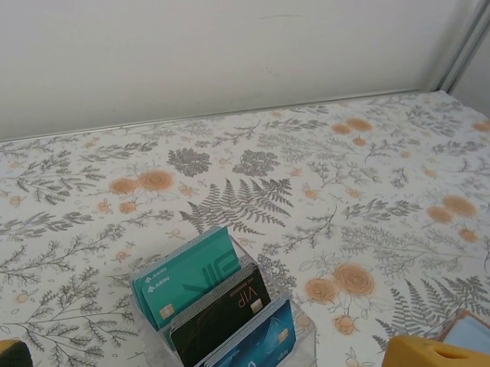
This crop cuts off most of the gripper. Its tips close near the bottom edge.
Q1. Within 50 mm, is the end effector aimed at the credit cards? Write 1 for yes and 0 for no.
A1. 0

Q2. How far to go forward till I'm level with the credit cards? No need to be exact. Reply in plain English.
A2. 140 mm more.

